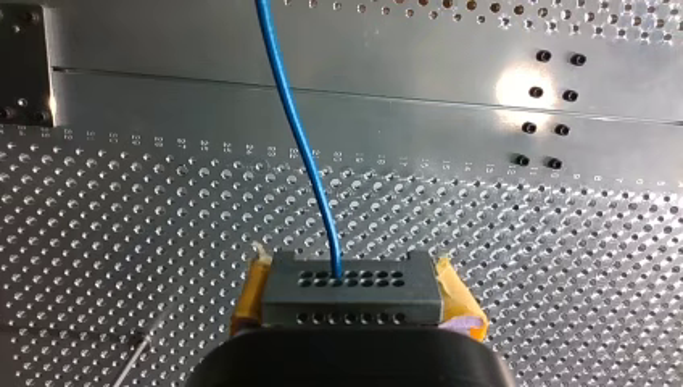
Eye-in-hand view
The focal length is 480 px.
[request] Give me the depth of the point at 575,20. Use centimetres.
[reply] 40.6
[request] Please tell me the depth of the point at 559,94 as seen from the camera. Use centimetres.
[reply] 42.5
[request] what depth is the point at 506,123 at
Use centimetres.
[reply] 43.2
[request] Could you estimate how far the point at 575,320 is from the camera in centimetres?
[reply] 49.4
[request] How much distance separates the camera from the point at 476,226 in centimetres?
[reply] 46.1
[request] Range to the point at 622,136 in centimetres?
[reply] 43.6
[request] Let me check the distance from the point at 506,123 to the point at 575,320. Use centimetres.
[reply] 21.8
